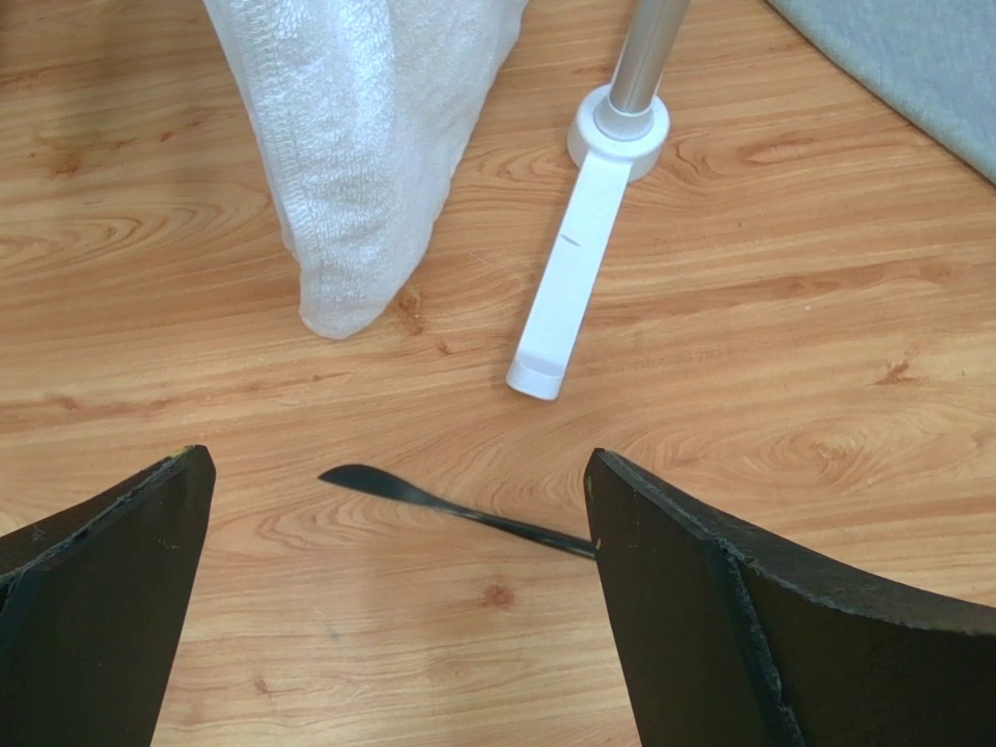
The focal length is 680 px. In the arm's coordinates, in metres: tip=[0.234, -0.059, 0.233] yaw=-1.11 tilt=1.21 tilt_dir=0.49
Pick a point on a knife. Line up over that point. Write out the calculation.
Knife: pixel (453, 508)
Going straight down, the gripper lands at: (423, 553)
Error right in the image: about 0.017 m
Error up in the image: about 0.024 m
Image right, in the arm's axes = (cos(yaw), sin(yaw)) = (cos(-1.11), sin(-1.11)) = (0.445, -0.896)
Image up, in the arm's axes = (-sin(yaw), cos(yaw)) = (0.896, 0.445)
Move = error right * image right + error up * image up = 0.017 * (0.445, -0.896) + 0.024 * (0.896, 0.445) = (0.029, -0.005) m
Goal = tip + move = (0.234, -0.059) + (0.029, -0.005) = (0.263, -0.064) m
Distance to move = sqrt(0.029^2 + (-0.005)^2) = 0.029 m
Lined up before the move (within 0.02 m)? 0.029 >= 0.02, so no
